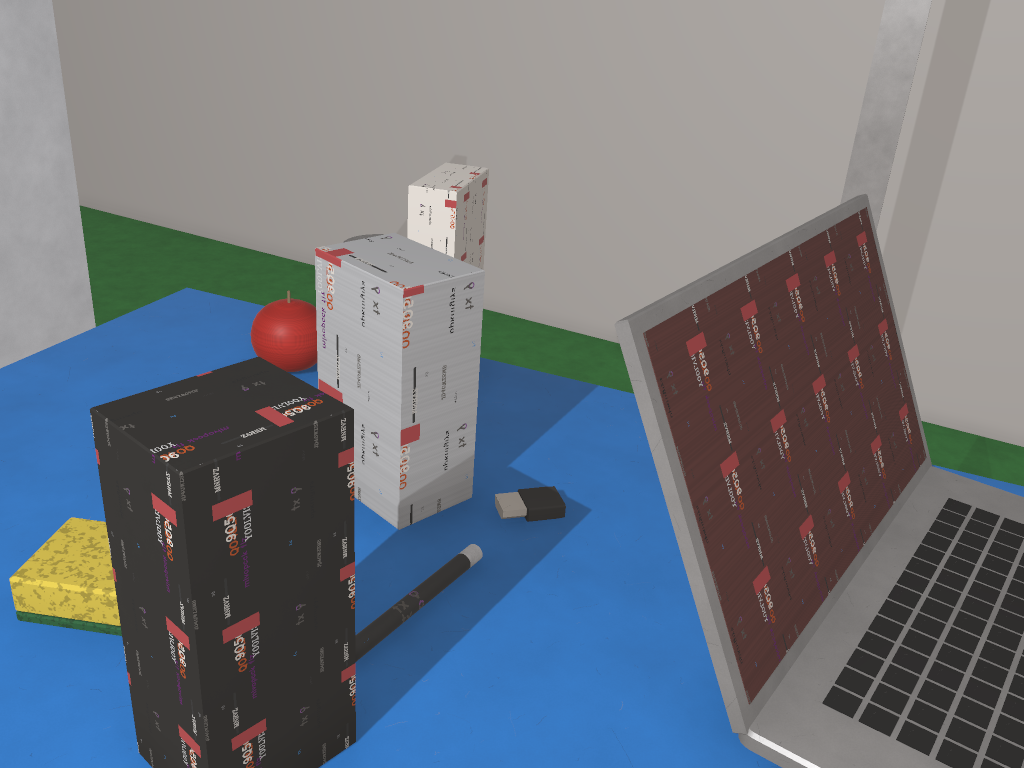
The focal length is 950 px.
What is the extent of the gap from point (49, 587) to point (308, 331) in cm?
33.8

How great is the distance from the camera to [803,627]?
533 millimetres

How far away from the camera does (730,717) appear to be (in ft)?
1.56

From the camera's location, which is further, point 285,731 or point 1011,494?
point 1011,494

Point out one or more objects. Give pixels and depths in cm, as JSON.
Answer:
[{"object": "box", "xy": [234, 566], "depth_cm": 36.5}, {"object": "marker", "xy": [415, 600], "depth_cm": 54.9}]

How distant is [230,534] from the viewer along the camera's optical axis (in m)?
0.36

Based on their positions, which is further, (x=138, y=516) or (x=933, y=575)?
(x=933, y=575)

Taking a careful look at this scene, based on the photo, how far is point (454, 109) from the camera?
127.13 inches

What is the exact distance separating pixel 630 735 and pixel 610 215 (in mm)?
2736

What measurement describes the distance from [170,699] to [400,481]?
0.23 metres

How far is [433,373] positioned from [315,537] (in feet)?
0.71

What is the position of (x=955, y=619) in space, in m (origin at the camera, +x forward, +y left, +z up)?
(0.562, -0.263, -0.140)

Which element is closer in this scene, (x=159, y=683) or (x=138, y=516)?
(x=138, y=516)

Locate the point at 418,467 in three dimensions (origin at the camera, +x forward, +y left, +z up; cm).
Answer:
(61.9, 6.1, -5.4)

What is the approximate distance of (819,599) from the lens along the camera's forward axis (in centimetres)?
55.3

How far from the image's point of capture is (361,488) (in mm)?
649

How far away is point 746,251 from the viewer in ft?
9.64

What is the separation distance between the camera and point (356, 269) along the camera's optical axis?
0.58 meters
